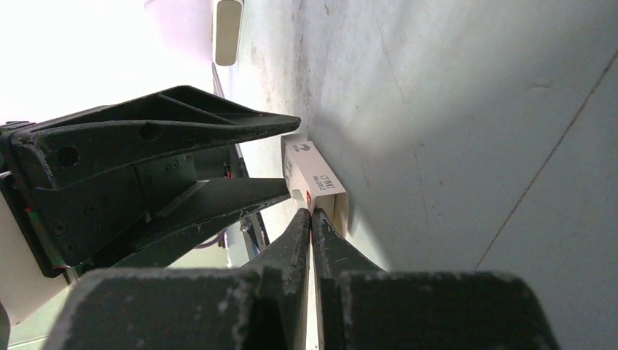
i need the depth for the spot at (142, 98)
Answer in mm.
159 mm.
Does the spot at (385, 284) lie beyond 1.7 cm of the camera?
Yes.
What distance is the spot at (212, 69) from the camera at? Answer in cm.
73.0 cm.
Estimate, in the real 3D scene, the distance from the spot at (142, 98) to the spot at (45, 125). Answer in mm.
48 mm.
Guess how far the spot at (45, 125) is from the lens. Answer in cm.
11.8 cm.
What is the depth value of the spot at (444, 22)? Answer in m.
0.083 m.
